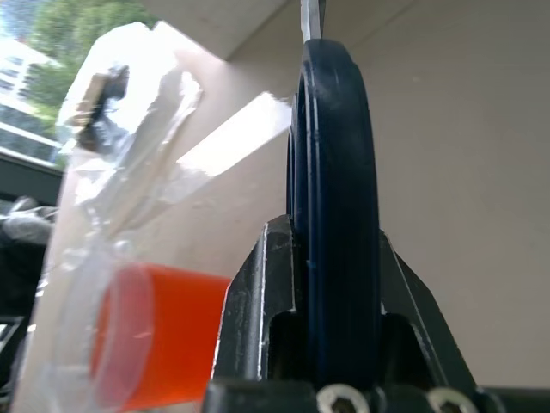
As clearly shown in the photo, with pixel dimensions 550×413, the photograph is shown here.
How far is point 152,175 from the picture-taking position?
39.9 cm

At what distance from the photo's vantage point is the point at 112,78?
0.50 metres

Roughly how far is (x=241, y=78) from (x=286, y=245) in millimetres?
298

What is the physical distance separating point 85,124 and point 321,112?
0.54 metres

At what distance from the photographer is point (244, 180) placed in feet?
0.91

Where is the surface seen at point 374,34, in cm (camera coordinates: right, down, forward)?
(7.4, -12.2, 23.8)

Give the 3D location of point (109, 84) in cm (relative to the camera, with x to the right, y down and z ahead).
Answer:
(-23.2, -18.4, 50.1)

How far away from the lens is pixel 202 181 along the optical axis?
32.6 centimetres

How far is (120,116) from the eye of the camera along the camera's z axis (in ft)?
1.60

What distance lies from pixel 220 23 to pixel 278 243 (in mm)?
312

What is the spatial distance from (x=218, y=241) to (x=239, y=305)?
21.3cm

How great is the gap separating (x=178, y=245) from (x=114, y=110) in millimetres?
297

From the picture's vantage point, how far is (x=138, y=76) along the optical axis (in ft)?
1.59

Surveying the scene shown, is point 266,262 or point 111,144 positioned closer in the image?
point 266,262

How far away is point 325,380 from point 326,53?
6.4 centimetres

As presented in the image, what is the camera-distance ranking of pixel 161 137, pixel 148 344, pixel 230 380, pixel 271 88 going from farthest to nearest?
pixel 161 137
pixel 271 88
pixel 148 344
pixel 230 380

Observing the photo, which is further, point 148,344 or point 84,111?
point 84,111

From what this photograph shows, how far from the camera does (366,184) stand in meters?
0.06

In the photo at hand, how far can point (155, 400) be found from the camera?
0.619 feet

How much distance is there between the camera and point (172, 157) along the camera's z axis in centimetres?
38.3

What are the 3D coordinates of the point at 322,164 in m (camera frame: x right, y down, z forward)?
(0.010, -0.008, 0.062)

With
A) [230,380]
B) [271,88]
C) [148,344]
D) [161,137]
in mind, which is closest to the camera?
[230,380]

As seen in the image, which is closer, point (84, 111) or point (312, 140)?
point (312, 140)
